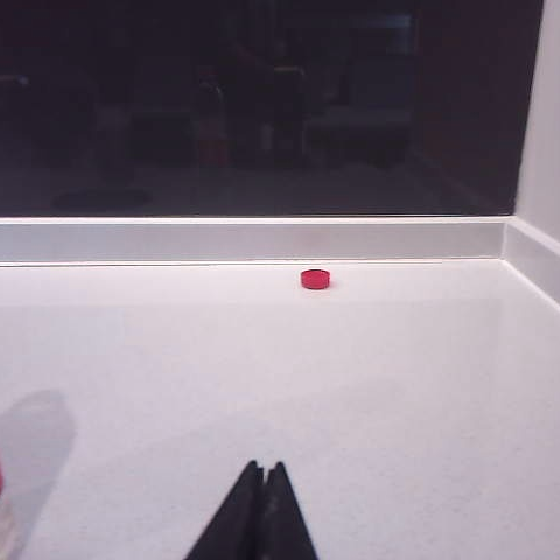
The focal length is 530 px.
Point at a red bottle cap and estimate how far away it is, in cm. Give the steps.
Pixel: (315, 279)
Endpoints: (300, 279), (330, 279)
Size in pixels = 330 - 300 = 30 px
Real size ≈ 3.4 cm
Distance = focal length × real size / size in pixels = 530 × 3.4 / 30 = 60.1 cm
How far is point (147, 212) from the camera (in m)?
0.66
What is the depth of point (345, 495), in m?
0.29
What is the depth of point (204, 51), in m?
0.60
